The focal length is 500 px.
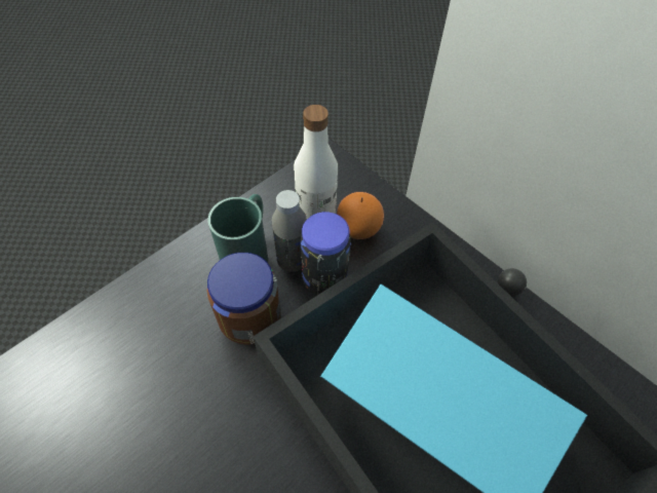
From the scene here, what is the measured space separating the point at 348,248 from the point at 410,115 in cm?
167.6

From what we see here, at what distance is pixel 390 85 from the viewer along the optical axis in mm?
2298

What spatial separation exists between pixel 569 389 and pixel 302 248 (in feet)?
1.24

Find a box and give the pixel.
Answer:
(453, 397)

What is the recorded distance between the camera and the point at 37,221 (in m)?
1.84

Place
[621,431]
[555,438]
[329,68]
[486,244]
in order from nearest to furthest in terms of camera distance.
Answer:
1. [555,438]
2. [621,431]
3. [486,244]
4. [329,68]

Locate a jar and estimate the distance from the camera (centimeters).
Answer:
(243, 296), 60.5 centimeters

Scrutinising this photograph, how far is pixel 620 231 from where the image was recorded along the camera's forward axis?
95.5cm

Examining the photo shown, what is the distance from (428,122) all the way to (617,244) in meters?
0.48

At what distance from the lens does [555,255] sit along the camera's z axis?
43.94 inches

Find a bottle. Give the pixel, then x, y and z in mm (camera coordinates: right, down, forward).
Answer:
(316, 165), at (-15, -106, 652)

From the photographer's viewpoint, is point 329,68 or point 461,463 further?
point 329,68

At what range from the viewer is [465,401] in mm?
525

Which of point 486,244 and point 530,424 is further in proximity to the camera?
point 486,244

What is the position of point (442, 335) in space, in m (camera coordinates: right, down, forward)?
(0.125, 0.097, 0.544)

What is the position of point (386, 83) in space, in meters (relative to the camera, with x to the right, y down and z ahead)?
(0.269, -0.754, 2.306)

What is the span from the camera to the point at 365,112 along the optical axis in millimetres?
2195

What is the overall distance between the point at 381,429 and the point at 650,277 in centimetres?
67.8

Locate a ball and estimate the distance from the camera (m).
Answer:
(512, 281), 0.703 m

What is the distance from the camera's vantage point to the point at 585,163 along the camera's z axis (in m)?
0.93

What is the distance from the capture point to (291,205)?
637 mm
